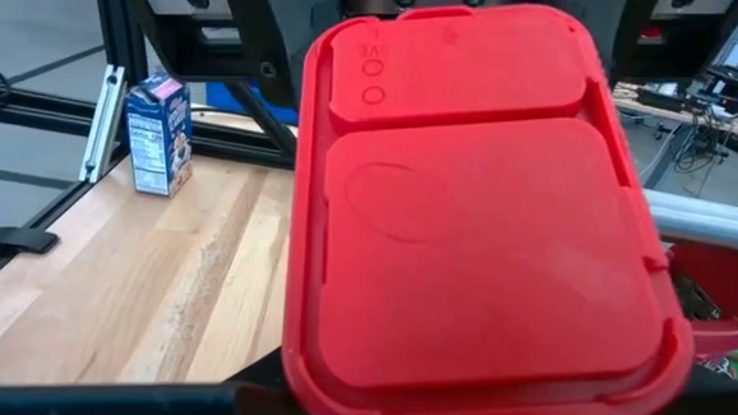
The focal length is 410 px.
foreground pick, the blue carton vs the lid at column 484, row 317	lid
required jaw opening for the blue carton (meters)	0.07
est. length of the blue carton (meters)	0.14
